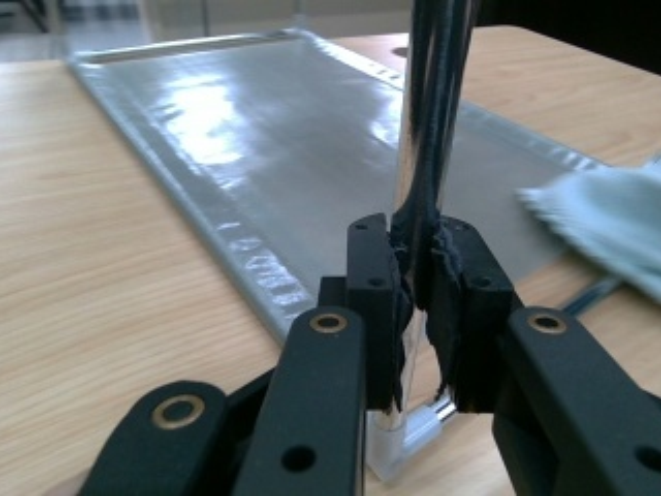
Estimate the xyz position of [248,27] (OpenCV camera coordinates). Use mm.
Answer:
(-275, -750, 1547)

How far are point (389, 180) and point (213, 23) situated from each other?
1.448m

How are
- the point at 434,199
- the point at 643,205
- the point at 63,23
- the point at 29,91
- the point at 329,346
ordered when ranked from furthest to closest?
1. the point at 63,23
2. the point at 29,91
3. the point at 643,205
4. the point at 434,199
5. the point at 329,346

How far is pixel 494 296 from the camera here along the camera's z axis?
0.076 m

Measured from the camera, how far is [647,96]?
44.9 centimetres

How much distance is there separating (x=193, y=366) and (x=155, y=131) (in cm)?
22.4

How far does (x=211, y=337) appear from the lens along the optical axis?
7.59 inches

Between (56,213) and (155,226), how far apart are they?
0.189 ft

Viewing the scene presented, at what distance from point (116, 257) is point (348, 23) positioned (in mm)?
1676

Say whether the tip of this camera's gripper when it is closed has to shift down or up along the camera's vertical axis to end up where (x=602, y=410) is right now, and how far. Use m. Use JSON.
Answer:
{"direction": "down", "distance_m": 0.018}

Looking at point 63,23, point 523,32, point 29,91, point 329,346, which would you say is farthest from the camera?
point 63,23

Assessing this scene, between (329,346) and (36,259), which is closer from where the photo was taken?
(329,346)

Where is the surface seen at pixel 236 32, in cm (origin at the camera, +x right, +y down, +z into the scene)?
(-31.4, -72.8, 153.2)

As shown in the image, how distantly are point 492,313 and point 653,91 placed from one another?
53.7 centimetres

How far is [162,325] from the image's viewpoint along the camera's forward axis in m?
0.198

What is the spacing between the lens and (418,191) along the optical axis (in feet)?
0.294

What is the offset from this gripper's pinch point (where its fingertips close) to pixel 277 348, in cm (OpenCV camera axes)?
(-4.0, 4.0, 7.9)

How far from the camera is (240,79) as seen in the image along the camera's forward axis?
0.439 m

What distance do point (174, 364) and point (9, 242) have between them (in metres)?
0.127

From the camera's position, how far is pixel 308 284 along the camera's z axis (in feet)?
0.721

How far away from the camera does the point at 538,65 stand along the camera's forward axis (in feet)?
1.707

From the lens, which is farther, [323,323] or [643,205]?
[643,205]

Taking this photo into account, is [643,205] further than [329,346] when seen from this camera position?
Yes

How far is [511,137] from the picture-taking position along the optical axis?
35.5cm

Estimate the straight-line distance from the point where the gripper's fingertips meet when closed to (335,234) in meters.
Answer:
0.141

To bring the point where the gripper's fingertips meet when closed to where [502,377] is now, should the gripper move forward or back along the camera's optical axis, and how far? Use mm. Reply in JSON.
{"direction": "back", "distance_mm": 33}

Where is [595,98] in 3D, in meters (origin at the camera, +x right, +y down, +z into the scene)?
(0.272, -0.154, 0.438)
